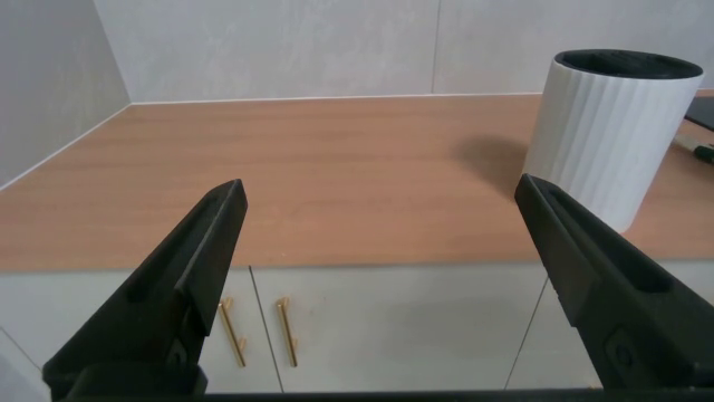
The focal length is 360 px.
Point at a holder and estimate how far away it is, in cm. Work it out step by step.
Pixel: (609, 127)
Opposite edges: (544, 92), (665, 151)
Size in pixels = √((665 − 544)² + (151 − 92)²) = 135 px
Actual size ≈ 14.9 cm
Depth = focal length × actual size ÷ size in pixels = 360 × 14.9 ÷ 135 = 39.7 cm
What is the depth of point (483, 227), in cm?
47.9
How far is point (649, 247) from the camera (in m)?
0.443
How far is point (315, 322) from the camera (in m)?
0.534
